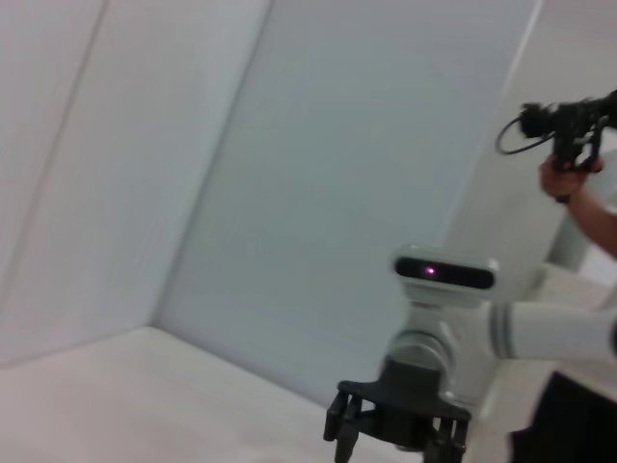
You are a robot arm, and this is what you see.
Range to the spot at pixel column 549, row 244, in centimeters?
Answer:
199 cm.
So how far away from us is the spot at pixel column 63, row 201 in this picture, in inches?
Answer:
26 in.
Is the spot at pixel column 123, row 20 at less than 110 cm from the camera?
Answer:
Yes.
